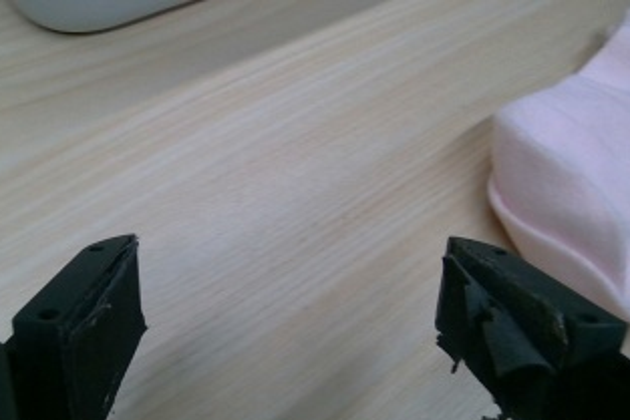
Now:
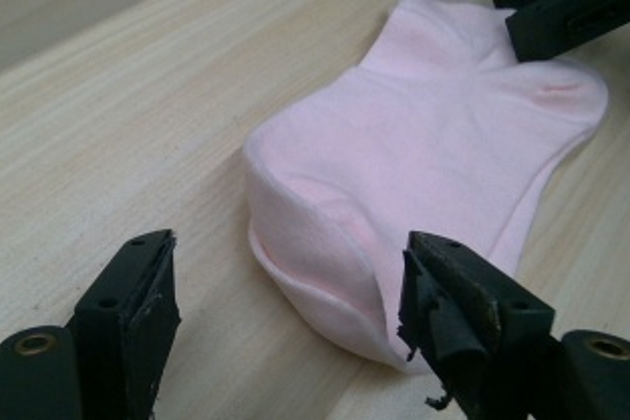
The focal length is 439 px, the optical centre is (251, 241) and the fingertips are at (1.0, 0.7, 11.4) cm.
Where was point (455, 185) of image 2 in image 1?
out of view
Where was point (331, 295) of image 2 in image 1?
[574, 251]
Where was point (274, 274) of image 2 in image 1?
[515, 226]
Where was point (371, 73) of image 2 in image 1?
[592, 81]
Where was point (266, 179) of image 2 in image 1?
[529, 144]
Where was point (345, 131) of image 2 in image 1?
[568, 127]
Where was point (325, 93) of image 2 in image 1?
[550, 92]
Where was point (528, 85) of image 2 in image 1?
out of view
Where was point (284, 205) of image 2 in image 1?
[547, 167]
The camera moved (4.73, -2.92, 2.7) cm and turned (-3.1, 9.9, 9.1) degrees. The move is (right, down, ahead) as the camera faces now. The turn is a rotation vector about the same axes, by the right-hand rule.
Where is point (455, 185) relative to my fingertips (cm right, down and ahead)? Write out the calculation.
In image 1: out of view, so can't triangulate
Estimated depth ≈ 15.3 cm
Right of the camera = (x - centre x) * depth / focal length = (455 - 251) * 15.3 / 439 = 7.1 cm
Down from the camera = (y - centre y) * depth / focal length = (185 - 241) * 15.3 / 439 = -2.0 cm
Offset = (right, down, depth) - fingertips = (7.1, -2.0, 15.3) - (1.0, 0.7, 11.4) = (6.1, -2.7, 3.9) cm
Between the fingers? no
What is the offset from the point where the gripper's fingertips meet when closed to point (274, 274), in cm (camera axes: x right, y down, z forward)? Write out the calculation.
In image 1: (515, 226)
Lens distortion: small
With the camera's turn undone = (515, 226) rotated by (3.1, -9.9, -9.1) degrees = (415, 172)
Shift in x = 415 - 274 = 141 px
Pixels from centre = 415 - 251 = 164 px
Depth = (focal length * move right - pixels from centre * move ahead) / shift = (439 * 4.73 - 164 * 2.7) / 141 = (2076.47 - 442.8) / 141 = 1633.67 / 141 = 11.6 cm
Right of the camera = (x - centre x) * depth / focal length = (274 - 251) * 11.6 / 439 = 0.6 cm
Down from the camera = (y - centre y) * depth / focal length = (274 - 241) * 11.6 / 439 = 0.9 cm
Offset = (right, down, depth) - fingertips = (0.6, 0.9, 11.6) - (1.0, 0.7, 11.4) = (-0.4, 0.2, 0.2) cm
Between the fingers? yes
